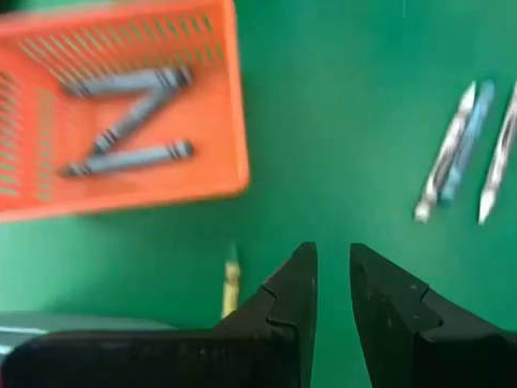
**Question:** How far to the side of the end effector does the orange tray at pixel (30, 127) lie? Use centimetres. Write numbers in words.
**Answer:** left: eighteen centimetres

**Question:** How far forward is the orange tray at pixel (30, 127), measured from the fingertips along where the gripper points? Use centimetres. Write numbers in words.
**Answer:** twelve centimetres

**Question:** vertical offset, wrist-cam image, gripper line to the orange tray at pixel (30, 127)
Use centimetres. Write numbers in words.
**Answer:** up: two centimetres

